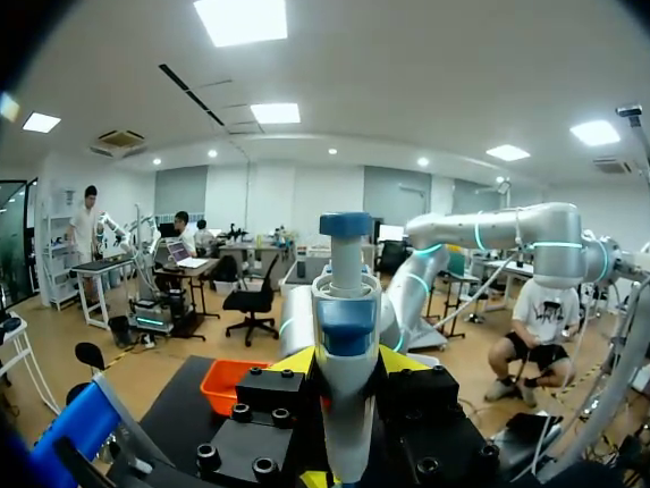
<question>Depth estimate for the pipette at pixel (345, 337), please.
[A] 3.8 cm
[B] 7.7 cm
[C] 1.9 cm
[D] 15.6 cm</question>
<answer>B</answer>
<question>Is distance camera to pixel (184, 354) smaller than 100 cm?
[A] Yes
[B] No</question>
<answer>B</answer>
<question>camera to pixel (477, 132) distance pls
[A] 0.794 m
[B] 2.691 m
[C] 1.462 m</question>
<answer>B</answer>
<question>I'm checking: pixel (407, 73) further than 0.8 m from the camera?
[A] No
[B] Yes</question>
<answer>B</answer>
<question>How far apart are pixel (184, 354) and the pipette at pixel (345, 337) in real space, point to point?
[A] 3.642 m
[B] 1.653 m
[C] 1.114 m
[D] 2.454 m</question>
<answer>D</answer>
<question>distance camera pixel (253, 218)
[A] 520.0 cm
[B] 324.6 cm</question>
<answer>A</answer>
